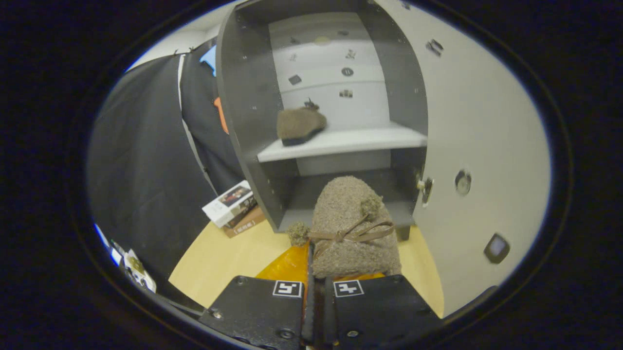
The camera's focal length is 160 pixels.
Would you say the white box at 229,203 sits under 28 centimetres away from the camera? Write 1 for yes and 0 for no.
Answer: 0
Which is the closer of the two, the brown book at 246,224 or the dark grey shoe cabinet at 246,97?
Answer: the dark grey shoe cabinet
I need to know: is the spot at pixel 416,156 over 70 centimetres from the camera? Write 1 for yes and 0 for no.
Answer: 0
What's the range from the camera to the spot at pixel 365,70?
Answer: 37.2 centimetres
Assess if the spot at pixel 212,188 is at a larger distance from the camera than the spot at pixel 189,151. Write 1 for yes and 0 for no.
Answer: 1
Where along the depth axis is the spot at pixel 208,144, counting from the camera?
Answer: 74.3 centimetres
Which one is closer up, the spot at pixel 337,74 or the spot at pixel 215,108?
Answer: the spot at pixel 337,74
